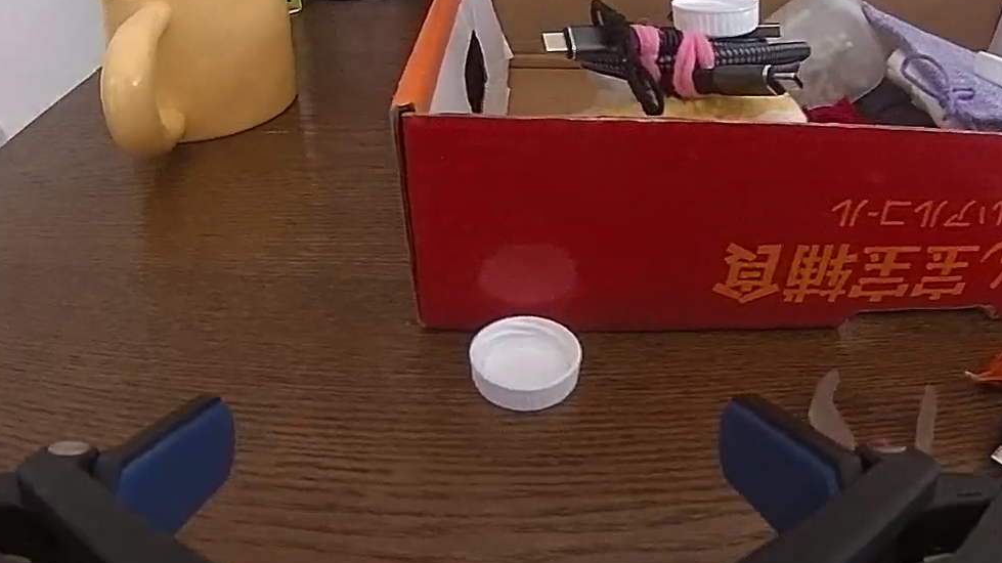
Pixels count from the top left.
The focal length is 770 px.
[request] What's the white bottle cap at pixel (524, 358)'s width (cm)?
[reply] Approximately 2.9 centimeters.
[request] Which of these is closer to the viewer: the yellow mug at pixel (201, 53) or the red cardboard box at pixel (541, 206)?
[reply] The red cardboard box.
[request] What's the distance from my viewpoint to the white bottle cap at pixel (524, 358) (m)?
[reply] Approximately 0.202 meters.
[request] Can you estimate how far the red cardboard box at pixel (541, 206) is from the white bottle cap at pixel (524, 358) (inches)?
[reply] Approximately 1.6 inches.
